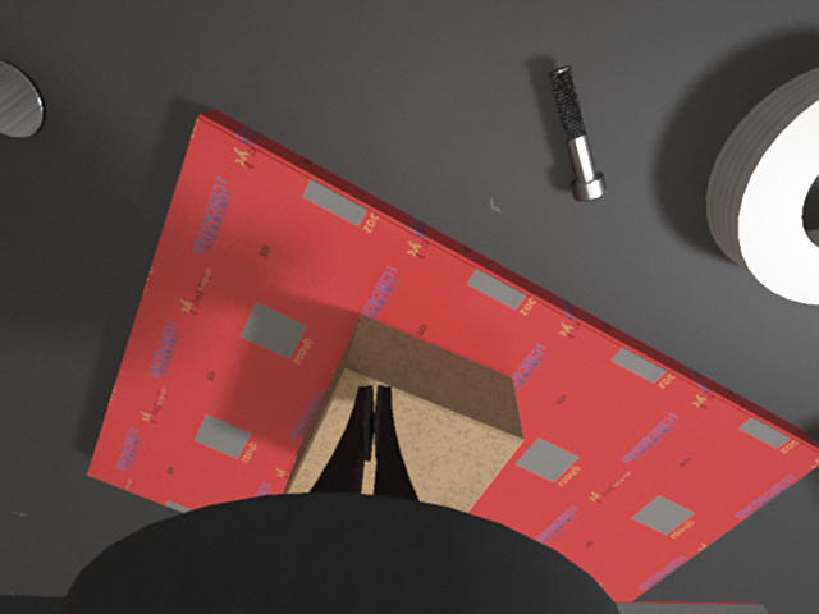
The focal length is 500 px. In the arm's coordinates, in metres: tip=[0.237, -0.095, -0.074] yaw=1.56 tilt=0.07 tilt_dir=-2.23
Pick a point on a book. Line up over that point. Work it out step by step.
Book: at (343, 253)
Going straight down, the gripper lands at: (379, 388)
Offset right in the picture ≈ -0.014 m
Offset up in the picture ≈ 0.026 m
Picture right, in the arm's axes = (cos(yaw), sin(yaw)) = (cos(1.56), sin(1.56)) = (0.011, 1.000)
Picture up, in the arm's axes = (-sin(yaw), cos(yaw)) = (-1.000, 0.011)
Move = offset right * picture right + offset up * picture up = -0.014 * (0.011, 1.000) + 0.026 * (-1.000, 0.011) = (-0.026, -0.014) m
Target = tip + move = (0.237, -0.095) + (-0.026, -0.014) = (0.211, -0.109) m
Length of the move = sqrt((-0.026)^2 + (-0.014)^2) = 0.030 m
Lined up to begin with (within 0.02 m)? 0.030 >= 0.02, so no
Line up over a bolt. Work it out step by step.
Bolt: at (576, 138)
Going straight down, the gripper lands at: (379, 388)
Offset right in the picture ≈ 0.051 m
Offset up in the picture ≈ 0.060 m
Picture right, in the arm's axes = (cos(yaw), sin(yaw)) = (cos(1.56), sin(1.56)) = (0.011, 1.000)
Picture up, in the arm's axes = (-sin(yaw), cos(yaw)) = (-1.000, 0.011)
Move = offset right * picture right + offset up * picture up = 0.051 * (0.011, 1.000) + 0.060 * (-1.000, 0.011) = (-0.059, 0.052) m
Target = tip + move = (0.237, -0.095) + (-0.059, 0.052) = (0.178, -0.043) m
Length of the move = sqrt((-0.059)^2 + 0.052^2) = 0.079 m
Lined up to begin with (within 0.02 m)? 0.079 >= 0.02, so no
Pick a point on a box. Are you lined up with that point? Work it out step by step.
Box: at (431, 413)
Going straight down, the gripper lands at: (379, 388)
Offset right in the picture ≈ 0.014 m
Offset up in the picture ≈ -0.008 m
Picture right, in the arm's axes = (cos(yaw), sin(yaw)) = (cos(1.56), sin(1.56)) = (0.011, 1.000)
Picture up, in the arm's axes = (-sin(yaw), cos(yaw)) = (-1.000, 0.011)
Move = offset right * picture right + offset up * picture up = 0.014 * (0.011, 1.000) + (-0.008) * (-1.000, 0.011) = (0.008, 0.014) m
Target = tip + move = (0.237, -0.095) + (0.008, 0.014) = (0.245, -0.081) m
Length of the move = sqrt(0.008^2 + 0.014^2) = 0.016 m
Lined up (within 0.02 m)? 0.016 < 0.02, so yes
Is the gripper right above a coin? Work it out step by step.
Coin: at (19, 102)
Going straight down, the gripper lands at: (379, 388)
Offset right in the picture ≈ -0.109 m
Offset up in the picture ≈ 0.068 m
Picture right, in the arm's axes = (cos(yaw), sin(yaw)) = (cos(1.56), sin(1.56)) = (0.011, 1.000)
Picture up, in the arm's axes = (-sin(yaw), cos(yaw)) = (-1.000, 0.011)
Move = offset right * picture right + offset up * picture up = -0.109 * (0.011, 1.000) + 0.068 * (-1.000, 0.011) = (-0.069, -0.108) m
Target = tip + move = (0.237, -0.095) + (-0.069, -0.108) = (0.168, -0.203) m
Length of the move = sqrt((-0.069)^2 + (-0.108)^2) = 0.128 m
Lined up (within 0.02 m)? 0.128 >= 0.02, so no
